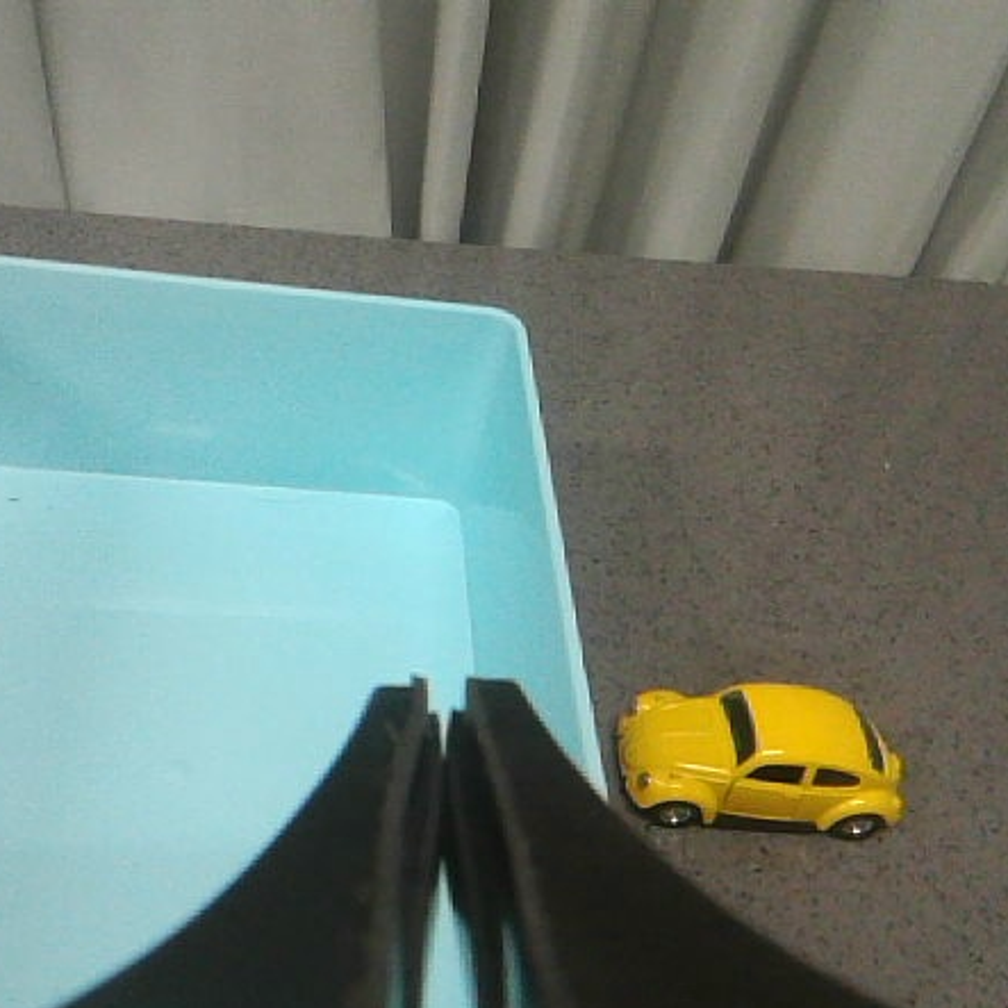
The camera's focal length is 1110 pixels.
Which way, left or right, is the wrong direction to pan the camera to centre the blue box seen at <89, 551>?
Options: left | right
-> right
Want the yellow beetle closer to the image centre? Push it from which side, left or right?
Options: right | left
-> right
